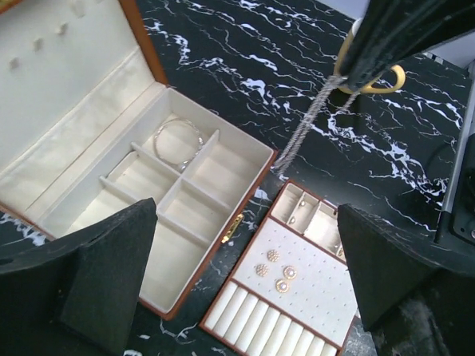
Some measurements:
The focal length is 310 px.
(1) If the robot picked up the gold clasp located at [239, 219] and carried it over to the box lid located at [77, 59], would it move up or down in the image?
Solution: up
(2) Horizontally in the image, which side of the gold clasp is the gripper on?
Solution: right
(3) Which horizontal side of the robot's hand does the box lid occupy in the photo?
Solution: left
